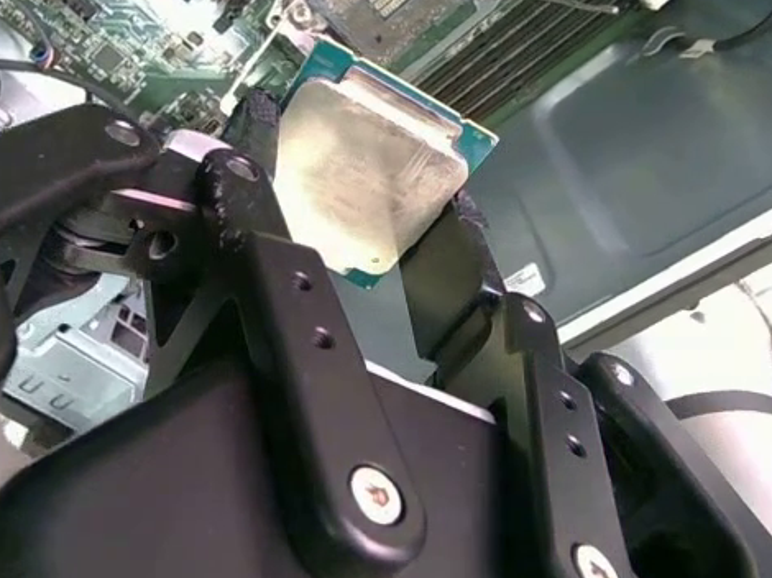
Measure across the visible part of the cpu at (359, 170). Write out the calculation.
Real size ~ 4.2 cm
Edges: (279, 122), (437, 216)
Size in the image = sqrt((437 - 279)**2 + (216 - 122)**2) = 184 px
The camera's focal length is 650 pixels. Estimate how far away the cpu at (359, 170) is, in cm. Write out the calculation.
Depth = focal length * real size / size in the image = 650 * 4.2 / 184 = 14.8 cm
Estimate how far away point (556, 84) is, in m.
0.326
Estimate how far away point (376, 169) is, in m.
0.142
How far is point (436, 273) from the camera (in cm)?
14.2
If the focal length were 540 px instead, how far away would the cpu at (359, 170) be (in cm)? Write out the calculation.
Depth = focal length * real size / size in the image = 540 * 4.2 / 184 = 12.3 cm
